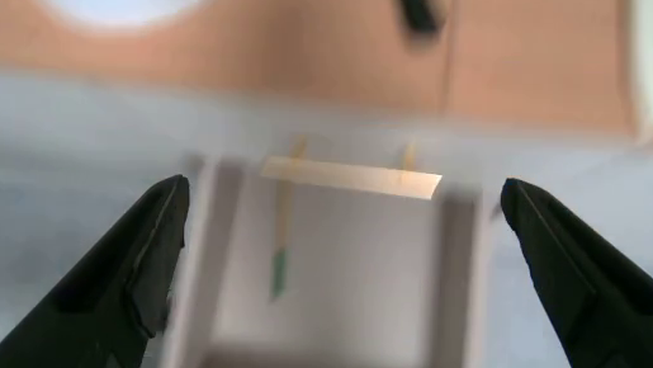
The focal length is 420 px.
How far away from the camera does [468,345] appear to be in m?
0.470

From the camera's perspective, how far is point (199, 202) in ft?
1.639

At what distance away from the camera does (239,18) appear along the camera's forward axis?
8.75 inches

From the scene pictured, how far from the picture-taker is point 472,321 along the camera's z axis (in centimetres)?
47.3

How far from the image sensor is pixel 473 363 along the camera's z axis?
0.466m

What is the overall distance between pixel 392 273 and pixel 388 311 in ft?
0.178

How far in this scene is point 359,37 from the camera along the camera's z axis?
0.223 metres

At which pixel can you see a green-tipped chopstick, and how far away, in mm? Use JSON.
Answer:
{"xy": [282, 246], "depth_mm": 604}

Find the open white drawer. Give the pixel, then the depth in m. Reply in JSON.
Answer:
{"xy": [350, 295], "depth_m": 0.593}

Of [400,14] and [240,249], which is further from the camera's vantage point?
[240,249]

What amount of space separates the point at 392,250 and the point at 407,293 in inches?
2.56

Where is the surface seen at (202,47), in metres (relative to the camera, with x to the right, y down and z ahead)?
(-0.065, -0.071, 0.219)

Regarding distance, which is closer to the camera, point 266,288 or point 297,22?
point 297,22

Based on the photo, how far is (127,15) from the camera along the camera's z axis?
22.2 cm

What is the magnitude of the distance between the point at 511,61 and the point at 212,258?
449 mm

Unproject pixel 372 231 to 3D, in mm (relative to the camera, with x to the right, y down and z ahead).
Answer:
(64, 68, 594)

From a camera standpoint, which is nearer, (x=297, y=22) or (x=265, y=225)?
(x=297, y=22)

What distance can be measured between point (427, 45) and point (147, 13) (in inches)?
5.89

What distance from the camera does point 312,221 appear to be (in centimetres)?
60.1
